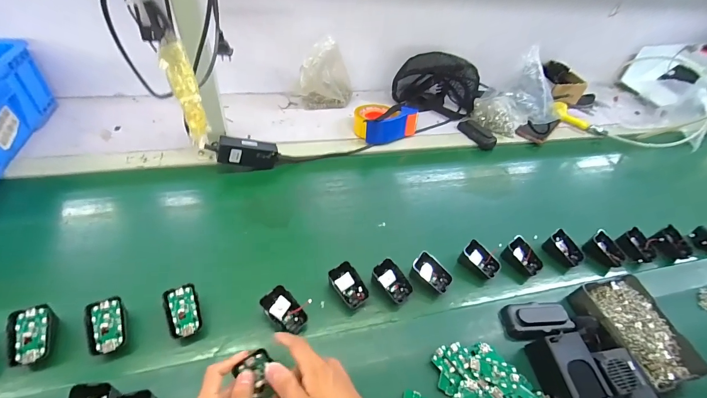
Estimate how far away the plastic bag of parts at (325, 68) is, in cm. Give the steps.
Edges: (327, 36), (327, 108)
Real size: about 18.8 cm
Size in pixels = 108 - 36 = 72 px
Focal length: about 320 px
Distance = focal length * real size / size in pixels = 320 * 18.8 / 72 = 83.6 cm
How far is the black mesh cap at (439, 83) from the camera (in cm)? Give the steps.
Edges: (391, 85), (479, 85)
Real size: about 25.4 cm
Size in pixels = 479 - 391 = 88 px
Distance = focal length * real size / size in pixels = 320 * 25.4 / 88 = 92.4 cm
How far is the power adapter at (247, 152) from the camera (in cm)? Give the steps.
Edges: (217, 148), (278, 158)
Real size: about 12.8 cm
Size in pixels = sqrt((278 - 217)^2 + (158 - 148)^2) = 62 px
Distance = focal length * real size / size in pixels = 320 * 12.8 / 62 = 66.1 cm
